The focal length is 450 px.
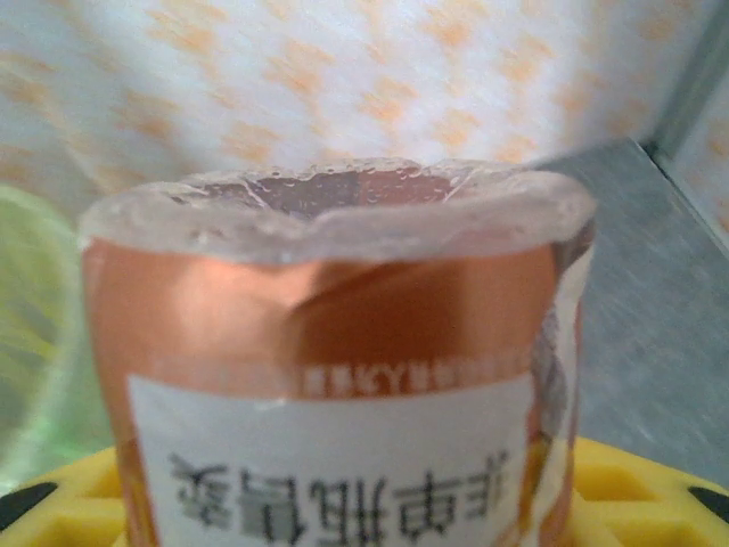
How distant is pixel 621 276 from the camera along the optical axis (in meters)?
0.478

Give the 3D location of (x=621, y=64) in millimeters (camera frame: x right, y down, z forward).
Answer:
(270, -220, 472)

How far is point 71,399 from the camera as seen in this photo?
205 mm

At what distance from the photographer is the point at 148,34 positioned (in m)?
0.340

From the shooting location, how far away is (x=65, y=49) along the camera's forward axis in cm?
33.5

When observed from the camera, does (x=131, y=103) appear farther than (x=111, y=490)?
Yes

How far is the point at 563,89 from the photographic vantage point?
19.04 inches

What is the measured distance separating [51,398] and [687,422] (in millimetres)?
483

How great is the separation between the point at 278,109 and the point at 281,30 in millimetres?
77

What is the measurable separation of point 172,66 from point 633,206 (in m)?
0.505

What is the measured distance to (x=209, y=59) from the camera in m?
0.367

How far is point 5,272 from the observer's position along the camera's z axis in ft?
1.116

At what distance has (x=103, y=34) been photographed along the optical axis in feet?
1.093

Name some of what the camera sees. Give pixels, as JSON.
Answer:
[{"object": "copper-labelled bottle", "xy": [332, 331]}]

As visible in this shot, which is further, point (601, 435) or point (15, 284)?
point (601, 435)

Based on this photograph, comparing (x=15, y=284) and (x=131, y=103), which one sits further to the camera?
(x=131, y=103)

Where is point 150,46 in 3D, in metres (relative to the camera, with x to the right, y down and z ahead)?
(-0.172, -0.176, 0.348)

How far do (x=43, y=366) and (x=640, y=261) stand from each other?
2.023ft
